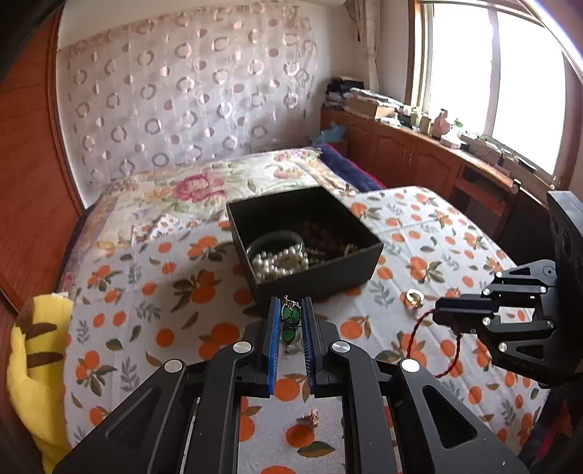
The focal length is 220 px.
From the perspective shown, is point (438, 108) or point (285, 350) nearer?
point (285, 350)

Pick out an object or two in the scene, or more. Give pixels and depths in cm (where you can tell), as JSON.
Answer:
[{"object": "small gold ring", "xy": [414, 297]}, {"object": "open black square box", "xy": [364, 255], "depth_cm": 19.9}, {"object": "silver chain", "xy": [290, 321]}, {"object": "orange-print bedspread", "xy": [182, 292], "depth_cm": 22.3}]

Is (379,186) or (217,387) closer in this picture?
(217,387)

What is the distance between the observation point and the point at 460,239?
0.994 ft

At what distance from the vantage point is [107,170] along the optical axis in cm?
139.6

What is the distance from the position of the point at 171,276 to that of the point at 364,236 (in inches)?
8.78

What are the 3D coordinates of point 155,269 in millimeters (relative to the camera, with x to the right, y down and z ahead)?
(-172, 26, 245)

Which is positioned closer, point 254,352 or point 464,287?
point 254,352

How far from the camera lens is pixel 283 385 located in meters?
0.16

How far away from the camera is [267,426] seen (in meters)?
0.13

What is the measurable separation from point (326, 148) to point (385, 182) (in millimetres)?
556

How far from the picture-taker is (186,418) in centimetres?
5.1

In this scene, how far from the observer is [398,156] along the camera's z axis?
4.518 feet

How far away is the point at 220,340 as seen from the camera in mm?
185

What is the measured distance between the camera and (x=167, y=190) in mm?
971

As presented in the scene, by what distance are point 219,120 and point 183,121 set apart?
321 millimetres

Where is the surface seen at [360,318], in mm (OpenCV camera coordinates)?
(67, 69, 205)

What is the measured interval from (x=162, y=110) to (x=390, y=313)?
203.1 cm
